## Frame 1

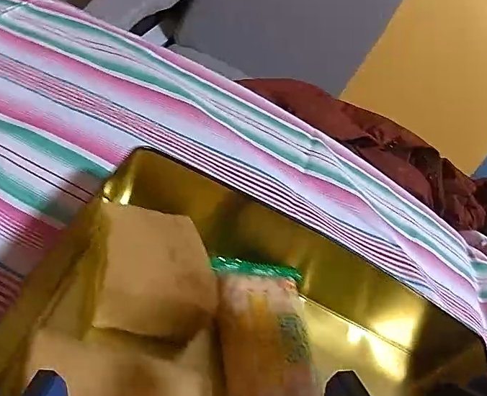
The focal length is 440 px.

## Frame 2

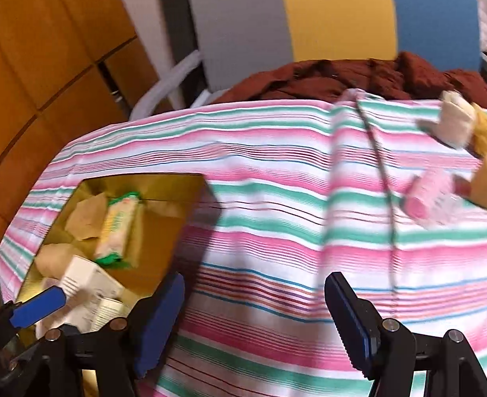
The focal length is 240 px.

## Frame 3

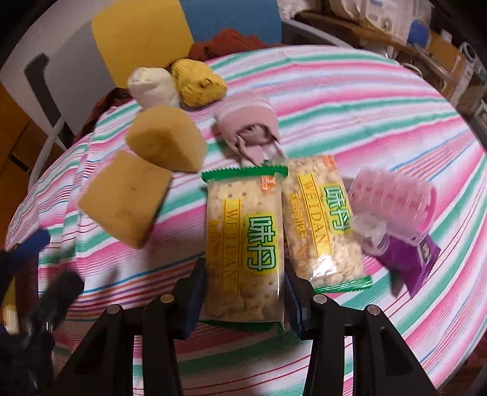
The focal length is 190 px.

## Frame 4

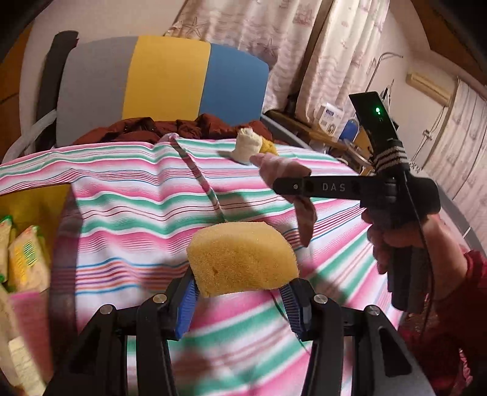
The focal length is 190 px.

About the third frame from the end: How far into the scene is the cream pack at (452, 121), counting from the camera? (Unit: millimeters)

217

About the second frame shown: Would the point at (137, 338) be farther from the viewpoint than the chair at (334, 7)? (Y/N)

N

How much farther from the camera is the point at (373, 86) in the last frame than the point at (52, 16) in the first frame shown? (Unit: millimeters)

1041

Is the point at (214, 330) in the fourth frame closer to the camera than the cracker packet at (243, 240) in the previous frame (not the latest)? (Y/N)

N

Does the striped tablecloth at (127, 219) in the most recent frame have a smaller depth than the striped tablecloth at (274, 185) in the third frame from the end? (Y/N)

Y

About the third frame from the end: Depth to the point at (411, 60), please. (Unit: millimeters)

474

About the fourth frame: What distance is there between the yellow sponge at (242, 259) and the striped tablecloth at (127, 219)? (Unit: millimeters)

162

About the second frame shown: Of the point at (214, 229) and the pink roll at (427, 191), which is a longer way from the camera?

point at (214, 229)

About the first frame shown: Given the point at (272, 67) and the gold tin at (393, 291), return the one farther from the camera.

point at (272, 67)

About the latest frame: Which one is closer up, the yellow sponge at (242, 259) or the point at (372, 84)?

yellow sponge at (242, 259)

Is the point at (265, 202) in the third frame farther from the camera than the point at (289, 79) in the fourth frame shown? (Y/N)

N

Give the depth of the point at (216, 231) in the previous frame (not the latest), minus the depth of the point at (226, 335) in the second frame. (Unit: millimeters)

-71

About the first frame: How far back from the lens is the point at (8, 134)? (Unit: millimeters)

263

